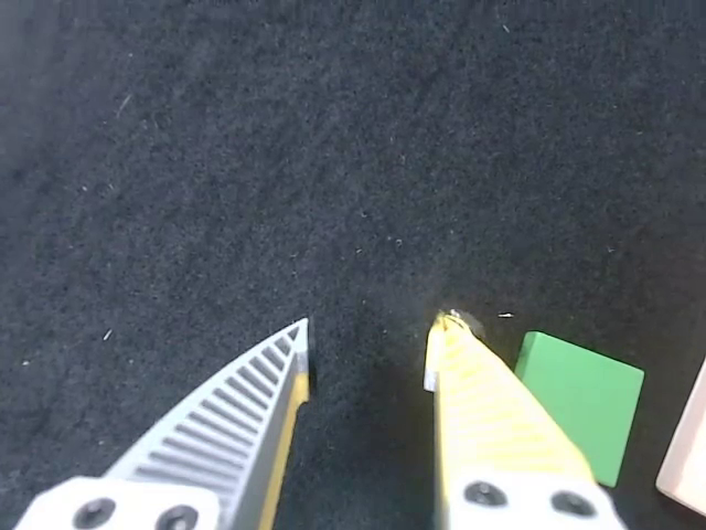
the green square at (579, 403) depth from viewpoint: 14.6 centimetres
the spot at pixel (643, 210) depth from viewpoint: 16.7 centimetres
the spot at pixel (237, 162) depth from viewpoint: 16.3 centimetres
